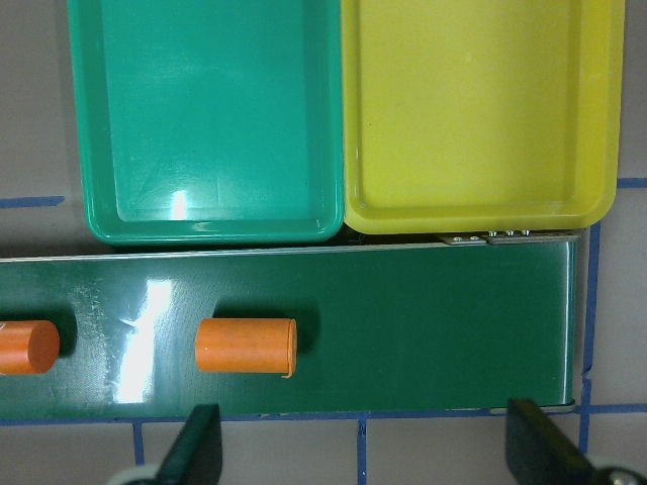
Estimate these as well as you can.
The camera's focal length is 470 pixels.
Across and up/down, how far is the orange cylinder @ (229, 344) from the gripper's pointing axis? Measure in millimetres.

Left by 94 millimetres; down by 55 millimetres.

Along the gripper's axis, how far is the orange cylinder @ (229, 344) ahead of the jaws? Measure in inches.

9.3 inches.

